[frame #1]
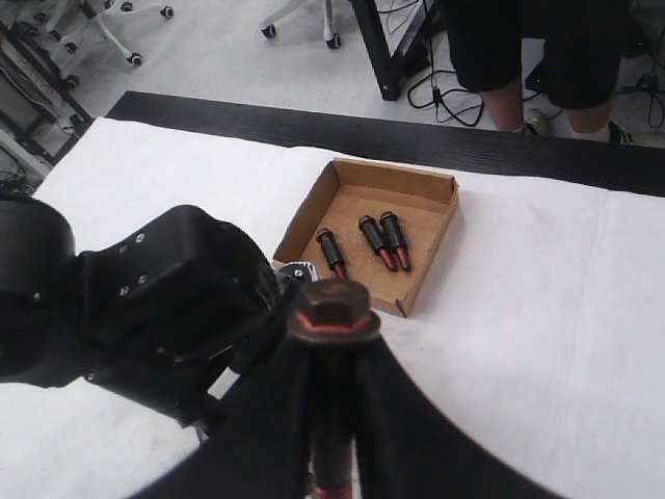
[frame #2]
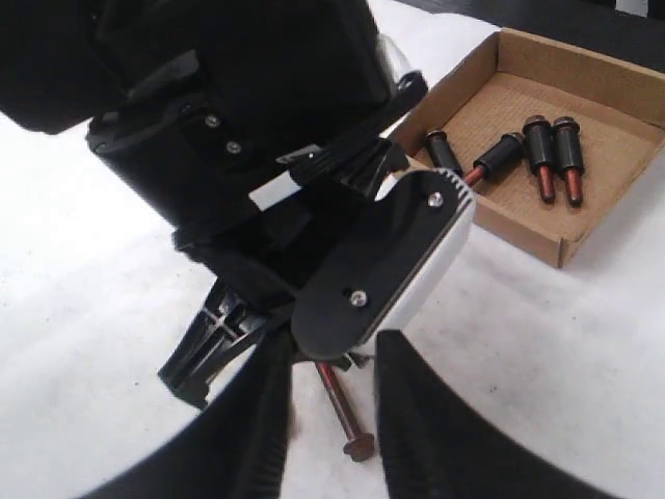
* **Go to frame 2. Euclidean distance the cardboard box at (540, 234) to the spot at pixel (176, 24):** 0.252 m
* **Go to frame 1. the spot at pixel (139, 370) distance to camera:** 0.258 m
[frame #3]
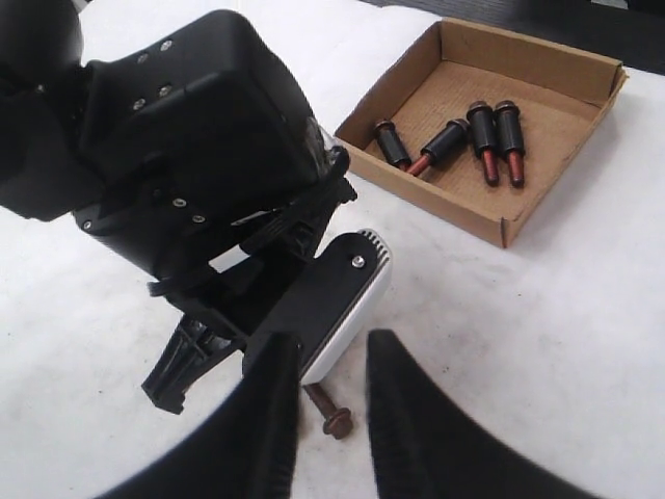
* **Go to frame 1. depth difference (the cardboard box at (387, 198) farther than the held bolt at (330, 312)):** 0.494 m
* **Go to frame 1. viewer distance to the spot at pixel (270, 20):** 2.158 m
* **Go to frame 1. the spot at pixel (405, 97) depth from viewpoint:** 1.719 m
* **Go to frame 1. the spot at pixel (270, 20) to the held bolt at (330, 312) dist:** 2.255 m
